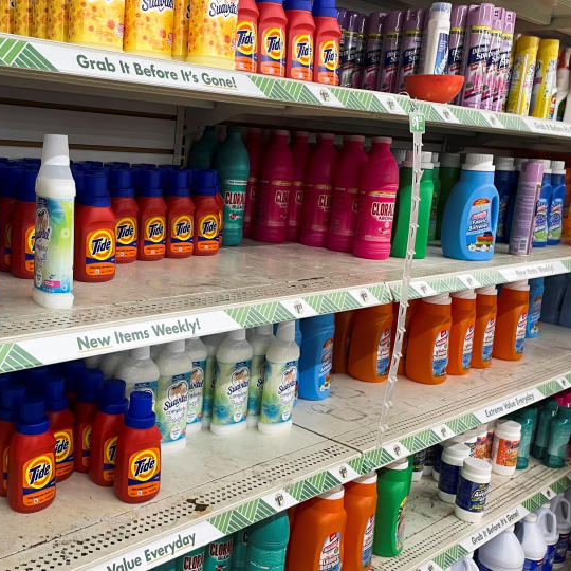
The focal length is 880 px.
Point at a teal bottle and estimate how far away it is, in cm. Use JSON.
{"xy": [232, 183], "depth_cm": 183.2}
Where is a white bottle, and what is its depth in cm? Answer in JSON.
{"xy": [55, 225], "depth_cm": 123.8}
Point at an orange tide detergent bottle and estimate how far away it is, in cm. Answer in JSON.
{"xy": [31, 459], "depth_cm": 128.7}
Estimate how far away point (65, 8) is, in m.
1.21
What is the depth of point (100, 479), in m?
1.42
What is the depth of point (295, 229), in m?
2.01
